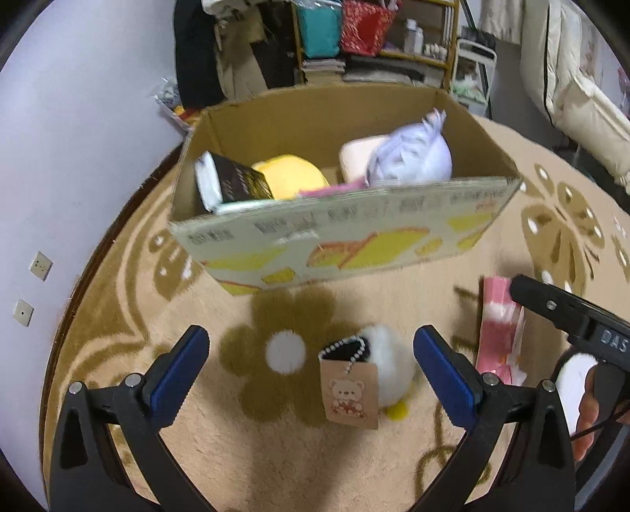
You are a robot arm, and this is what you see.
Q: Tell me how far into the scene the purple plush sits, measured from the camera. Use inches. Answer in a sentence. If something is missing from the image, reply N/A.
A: Its depth is about 4.6 in.
